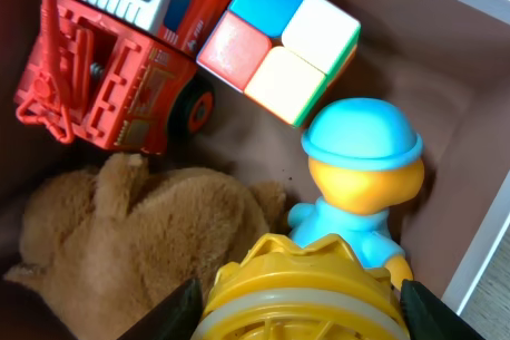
Would lifting the brown plush toy straight up in the picture leave it on the right side of the image?
[A] no
[B] yes

[A]

If the wrist camera were rolled a half turn about its viewing axis before the shot, which side of the brown plush toy would the coloured cube at pixel 236,47 appear on, left or right?
[A] left
[B] right

[A]

If the items were listed from top to bottom as they appear in the image, would the brown plush toy come after the coloured cube at pixel 236,47?
[A] no
[B] yes

[B]

If the image is covered over from the bottom upward, is the coloured cube at pixel 236,47 hidden before the brown plush toy?
[A] no
[B] yes

[A]

